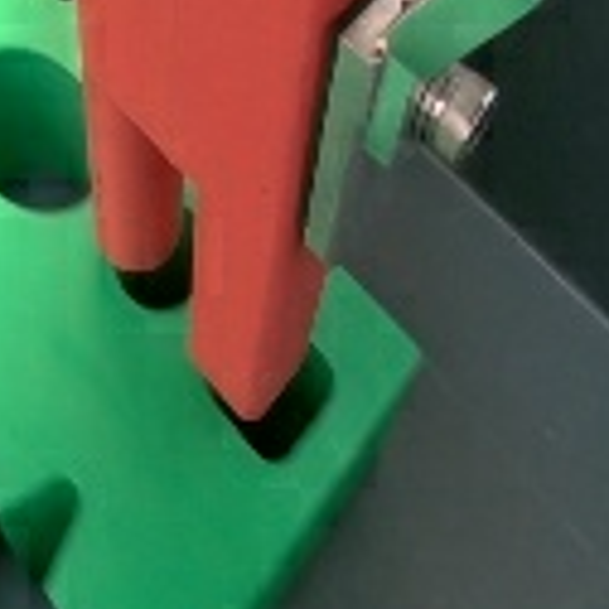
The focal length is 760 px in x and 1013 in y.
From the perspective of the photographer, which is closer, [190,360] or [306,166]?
[306,166]

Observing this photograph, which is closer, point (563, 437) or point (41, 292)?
point (41, 292)

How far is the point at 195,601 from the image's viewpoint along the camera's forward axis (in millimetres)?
173

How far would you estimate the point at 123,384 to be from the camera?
0.619 ft

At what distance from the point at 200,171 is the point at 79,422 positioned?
68 mm

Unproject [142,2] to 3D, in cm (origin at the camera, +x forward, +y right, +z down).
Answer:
(12.9, -2.8, -4.0)

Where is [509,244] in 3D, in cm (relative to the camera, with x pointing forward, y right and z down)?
(28.3, 7.1, -1.7)

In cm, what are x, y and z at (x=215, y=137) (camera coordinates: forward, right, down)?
(13.5, -1.6, -2.3)

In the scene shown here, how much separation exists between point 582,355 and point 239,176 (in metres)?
0.171

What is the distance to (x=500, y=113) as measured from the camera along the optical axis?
269 millimetres

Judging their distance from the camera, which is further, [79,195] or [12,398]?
[79,195]

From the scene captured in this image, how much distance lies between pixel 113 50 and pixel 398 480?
143 millimetres

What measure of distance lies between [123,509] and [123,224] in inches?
2.02

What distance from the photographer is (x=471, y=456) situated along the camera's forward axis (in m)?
0.251

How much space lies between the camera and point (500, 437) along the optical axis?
0.254 metres

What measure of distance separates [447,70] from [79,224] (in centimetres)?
12.7

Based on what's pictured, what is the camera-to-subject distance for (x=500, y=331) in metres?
0.269

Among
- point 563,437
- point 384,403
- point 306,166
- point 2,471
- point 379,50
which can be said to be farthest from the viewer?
point 563,437

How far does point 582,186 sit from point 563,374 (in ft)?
0.153

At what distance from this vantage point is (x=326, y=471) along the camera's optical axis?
188 mm

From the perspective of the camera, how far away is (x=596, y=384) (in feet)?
0.874

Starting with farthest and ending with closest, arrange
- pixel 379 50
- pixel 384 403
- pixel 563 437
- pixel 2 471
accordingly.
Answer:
pixel 563 437 > pixel 384 403 > pixel 2 471 > pixel 379 50

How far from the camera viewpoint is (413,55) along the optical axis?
0.349ft
